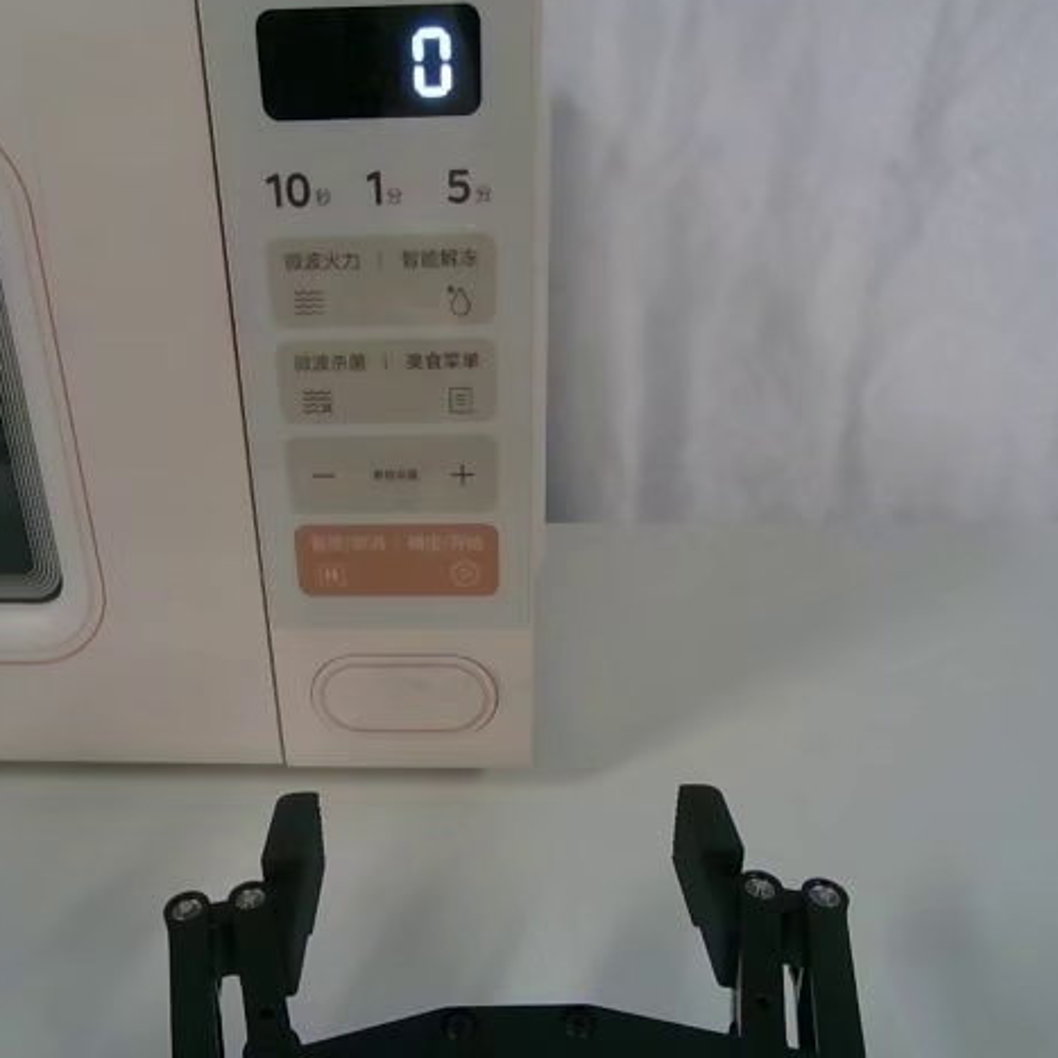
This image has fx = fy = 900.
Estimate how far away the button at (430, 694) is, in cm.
28.1
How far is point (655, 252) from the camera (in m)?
0.527
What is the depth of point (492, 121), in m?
0.213
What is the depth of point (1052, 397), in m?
0.543
